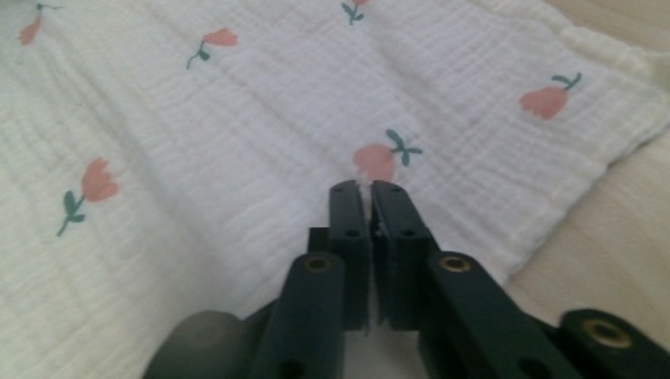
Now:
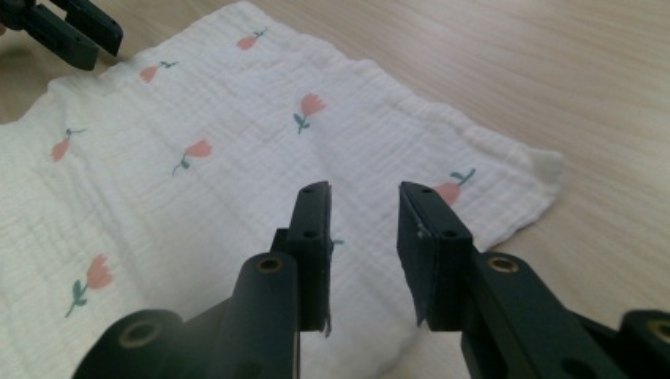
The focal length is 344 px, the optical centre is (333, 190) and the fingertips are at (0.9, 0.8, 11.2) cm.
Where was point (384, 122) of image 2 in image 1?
[459, 16]
